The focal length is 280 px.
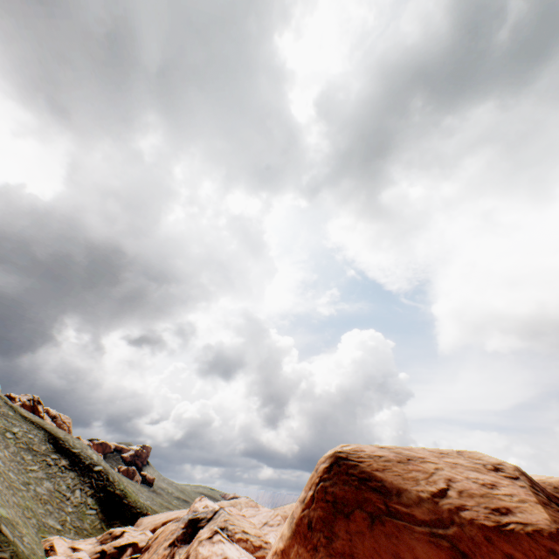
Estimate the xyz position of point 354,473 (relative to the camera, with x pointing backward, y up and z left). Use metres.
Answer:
(-10.84, -7.53, -2.90)

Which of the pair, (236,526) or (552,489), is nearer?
(552,489)

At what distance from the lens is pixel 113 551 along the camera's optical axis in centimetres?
2195

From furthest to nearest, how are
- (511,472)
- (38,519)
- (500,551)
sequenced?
1. (38,519)
2. (511,472)
3. (500,551)

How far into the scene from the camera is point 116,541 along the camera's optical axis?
25188mm

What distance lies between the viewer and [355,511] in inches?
385

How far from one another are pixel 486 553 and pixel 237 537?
15605 millimetres

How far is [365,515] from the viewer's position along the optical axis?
9.54 m

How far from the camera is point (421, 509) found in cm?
941

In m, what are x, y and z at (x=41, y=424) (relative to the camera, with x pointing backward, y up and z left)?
(-44.56, -23.19, 37.95)

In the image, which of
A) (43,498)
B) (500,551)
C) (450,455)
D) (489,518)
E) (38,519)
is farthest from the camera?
(43,498)

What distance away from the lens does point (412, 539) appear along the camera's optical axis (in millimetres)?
8641

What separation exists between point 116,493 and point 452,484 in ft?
156

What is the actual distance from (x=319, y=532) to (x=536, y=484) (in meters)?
11.1

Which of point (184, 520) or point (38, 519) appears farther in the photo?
point (38, 519)

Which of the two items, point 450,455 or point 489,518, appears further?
point 450,455

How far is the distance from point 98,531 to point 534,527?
4496 centimetres

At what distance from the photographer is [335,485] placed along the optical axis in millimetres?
10734

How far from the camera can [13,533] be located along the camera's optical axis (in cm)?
2102

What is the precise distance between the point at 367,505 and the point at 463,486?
12.7 ft

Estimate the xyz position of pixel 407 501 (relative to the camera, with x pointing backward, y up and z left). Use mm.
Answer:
(-9688, -7705, -4435)

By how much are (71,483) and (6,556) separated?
73.4 feet

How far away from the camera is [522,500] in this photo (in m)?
10.0
